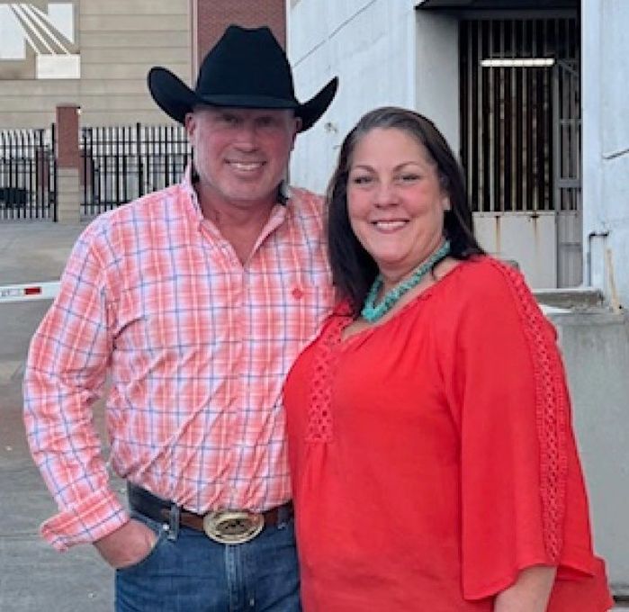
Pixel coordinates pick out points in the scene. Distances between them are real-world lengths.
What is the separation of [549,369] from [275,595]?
3.01ft

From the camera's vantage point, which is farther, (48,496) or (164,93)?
(48,496)

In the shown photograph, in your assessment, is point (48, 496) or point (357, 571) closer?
point (357, 571)

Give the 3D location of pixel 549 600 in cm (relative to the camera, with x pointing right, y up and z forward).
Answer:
(44, -55, 238)

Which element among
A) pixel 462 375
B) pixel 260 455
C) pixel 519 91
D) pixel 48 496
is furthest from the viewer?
pixel 519 91

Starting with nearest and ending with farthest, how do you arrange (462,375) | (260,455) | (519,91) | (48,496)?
(462,375) < (260,455) < (48,496) < (519,91)

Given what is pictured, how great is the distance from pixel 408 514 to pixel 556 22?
739 centimetres

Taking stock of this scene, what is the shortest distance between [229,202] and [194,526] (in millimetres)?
721

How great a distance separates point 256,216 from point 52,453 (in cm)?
69

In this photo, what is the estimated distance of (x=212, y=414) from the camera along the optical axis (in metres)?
2.74

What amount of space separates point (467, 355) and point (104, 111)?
43.5 metres

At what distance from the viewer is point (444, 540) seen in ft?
7.82

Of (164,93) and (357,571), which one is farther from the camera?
(164,93)

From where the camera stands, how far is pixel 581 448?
16.7 ft

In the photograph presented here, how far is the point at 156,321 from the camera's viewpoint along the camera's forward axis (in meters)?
2.75

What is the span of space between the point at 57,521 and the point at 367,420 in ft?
2.68

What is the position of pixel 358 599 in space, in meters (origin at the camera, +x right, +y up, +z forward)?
(0.09, -0.57, 2.47)

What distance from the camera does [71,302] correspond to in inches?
110

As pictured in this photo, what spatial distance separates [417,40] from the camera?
30.4 feet

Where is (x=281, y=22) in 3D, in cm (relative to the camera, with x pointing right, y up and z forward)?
(-102, 874, 3916)

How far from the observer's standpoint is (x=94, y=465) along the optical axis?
2.81 meters

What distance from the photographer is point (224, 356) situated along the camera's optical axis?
2744 mm

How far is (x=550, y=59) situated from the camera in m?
9.23
